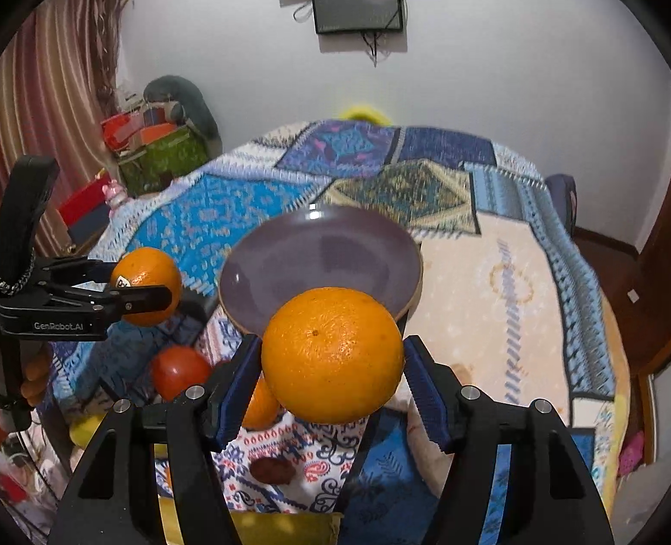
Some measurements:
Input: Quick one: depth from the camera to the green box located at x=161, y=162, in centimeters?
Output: Roughly 113.4 cm.
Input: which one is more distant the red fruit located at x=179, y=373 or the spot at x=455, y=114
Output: The spot at x=455, y=114.
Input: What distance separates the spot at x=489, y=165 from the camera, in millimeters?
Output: 403 mm from the camera.
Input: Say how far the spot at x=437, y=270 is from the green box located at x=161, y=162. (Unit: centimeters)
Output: Roughly 149.3 cm.
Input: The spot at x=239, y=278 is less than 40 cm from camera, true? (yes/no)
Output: Yes
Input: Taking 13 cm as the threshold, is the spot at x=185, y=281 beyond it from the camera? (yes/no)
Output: Yes
